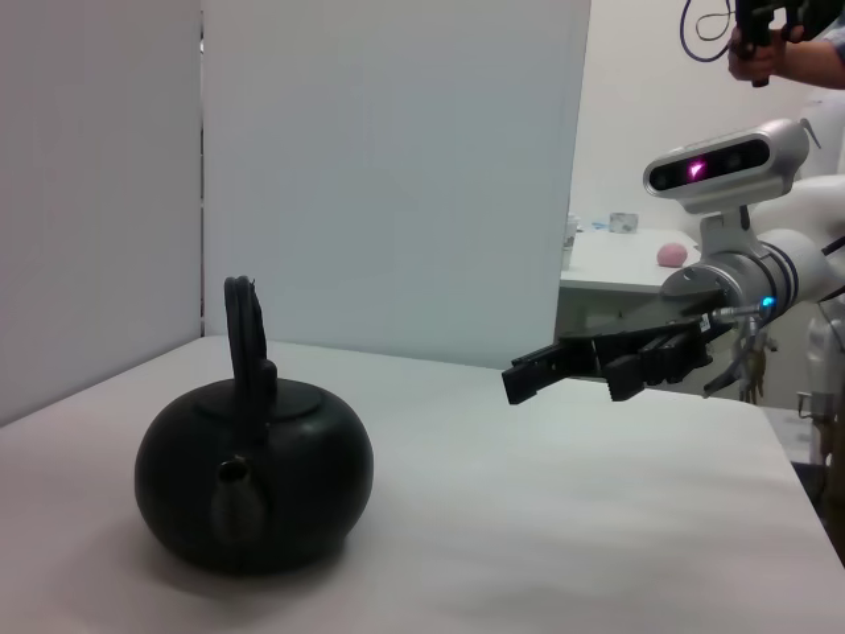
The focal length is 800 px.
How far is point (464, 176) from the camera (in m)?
0.834
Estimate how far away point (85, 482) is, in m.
0.543
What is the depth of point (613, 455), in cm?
64.2
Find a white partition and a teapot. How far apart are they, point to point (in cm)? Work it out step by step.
White partition: pixel (398, 173), depth: about 84.9 cm
Teapot: pixel (252, 482), depth: about 36.9 cm
Gap in the image plane: about 23.6 cm
Depth gap = 84.9 - 36.9 = 48.0 cm
Distance = sqrt(gap in the image plane^2 + depth gap^2) = sqrt(23.6^2 + 48.0^2) = 53.5 cm
